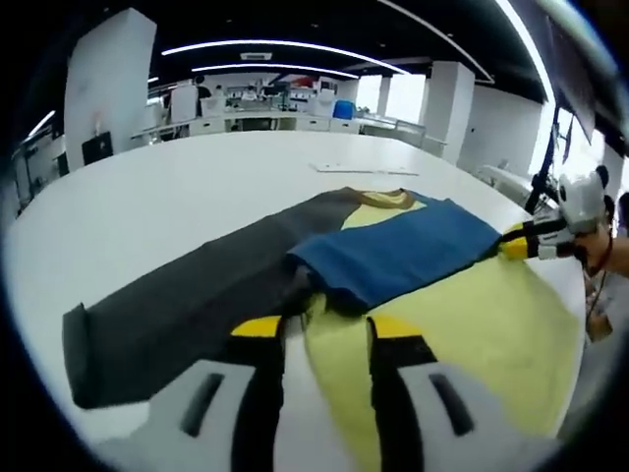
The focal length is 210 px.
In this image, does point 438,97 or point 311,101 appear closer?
point 311,101

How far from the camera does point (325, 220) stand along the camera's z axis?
0.800 feet

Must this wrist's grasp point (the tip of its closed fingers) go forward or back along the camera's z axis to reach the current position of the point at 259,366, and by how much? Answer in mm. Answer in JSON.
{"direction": "back", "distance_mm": 59}

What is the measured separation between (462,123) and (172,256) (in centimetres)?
473.6

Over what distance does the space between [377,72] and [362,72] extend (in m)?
0.609

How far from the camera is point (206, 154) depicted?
481 mm

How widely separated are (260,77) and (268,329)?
260.62 inches

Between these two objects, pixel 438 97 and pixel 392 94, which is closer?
pixel 438 97

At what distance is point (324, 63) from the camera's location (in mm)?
4704

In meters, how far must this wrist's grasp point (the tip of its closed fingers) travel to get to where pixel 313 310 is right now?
0.024

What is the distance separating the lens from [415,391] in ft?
0.157

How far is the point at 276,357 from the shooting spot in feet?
0.251

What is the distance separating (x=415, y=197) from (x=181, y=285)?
1.213 ft

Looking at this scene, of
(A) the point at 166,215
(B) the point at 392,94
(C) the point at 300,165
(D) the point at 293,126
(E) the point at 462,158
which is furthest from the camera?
(B) the point at 392,94

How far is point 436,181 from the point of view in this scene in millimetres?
488

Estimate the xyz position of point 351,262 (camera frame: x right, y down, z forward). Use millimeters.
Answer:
(25, 26, 180)

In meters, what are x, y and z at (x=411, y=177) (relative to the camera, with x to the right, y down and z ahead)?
(0.220, -0.137, 0.474)

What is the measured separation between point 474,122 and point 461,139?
2.361ft

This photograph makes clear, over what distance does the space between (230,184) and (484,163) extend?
4.878 metres

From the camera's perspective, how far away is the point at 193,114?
1.599 meters

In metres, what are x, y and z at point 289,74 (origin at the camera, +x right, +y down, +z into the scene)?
(-1.011, -4.688, 4.782)

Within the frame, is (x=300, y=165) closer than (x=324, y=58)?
Yes

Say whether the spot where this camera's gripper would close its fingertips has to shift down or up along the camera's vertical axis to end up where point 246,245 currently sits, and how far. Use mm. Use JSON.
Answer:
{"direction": "up", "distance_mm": 38}

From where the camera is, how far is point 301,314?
146 mm

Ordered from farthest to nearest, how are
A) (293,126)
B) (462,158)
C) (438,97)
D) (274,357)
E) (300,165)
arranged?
1. (462,158)
2. (438,97)
3. (293,126)
4. (300,165)
5. (274,357)

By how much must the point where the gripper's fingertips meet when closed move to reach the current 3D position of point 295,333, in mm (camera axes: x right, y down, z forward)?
(-17, 21, 8)

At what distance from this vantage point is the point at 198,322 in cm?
12.0
